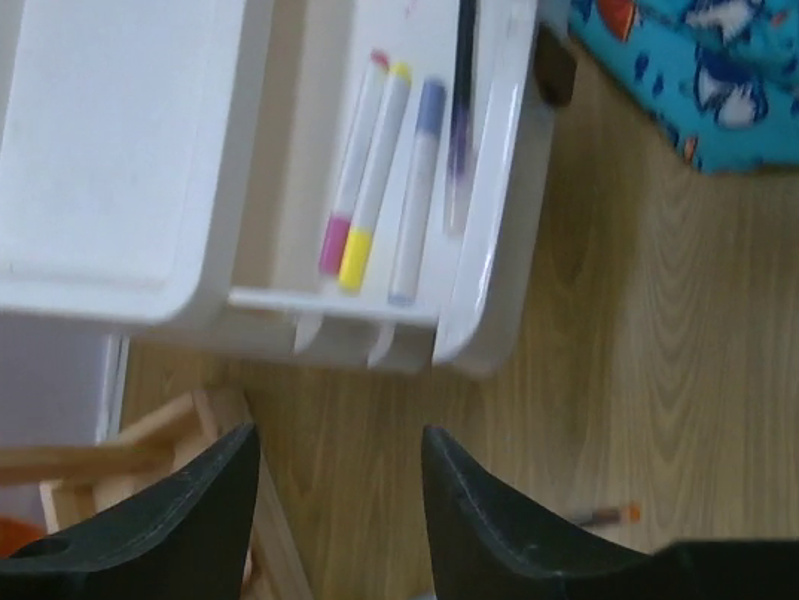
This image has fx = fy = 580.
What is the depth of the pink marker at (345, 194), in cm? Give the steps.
Physical size ≈ 12.9 cm
Opposite edges: (327, 274), (380, 51)
Size in the image = √((380 - 327)² + (274 - 51)²) = 229 px
Depth = focal length · physical size / size in the image = 580 · 12.9 / 229 = 32.7 cm
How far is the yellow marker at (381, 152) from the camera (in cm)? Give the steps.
Physical size ≈ 12.6 cm
Opposite edges: (348, 289), (403, 63)
Size in the image = √((403 - 348)² + (289 - 63)²) = 233 px
Depth = focal length · physical size / size in the image = 580 · 12.6 / 233 = 31.4 cm
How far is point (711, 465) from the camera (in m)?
0.371
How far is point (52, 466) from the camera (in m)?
0.450
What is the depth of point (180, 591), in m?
0.086
